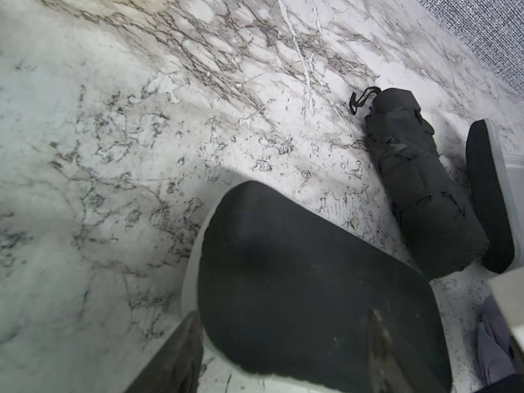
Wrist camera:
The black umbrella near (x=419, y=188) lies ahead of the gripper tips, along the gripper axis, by 13 cm.
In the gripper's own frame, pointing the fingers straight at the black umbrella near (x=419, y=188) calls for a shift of 12 cm right and 3 cm down.
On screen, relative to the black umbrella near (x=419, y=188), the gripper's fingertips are lower.
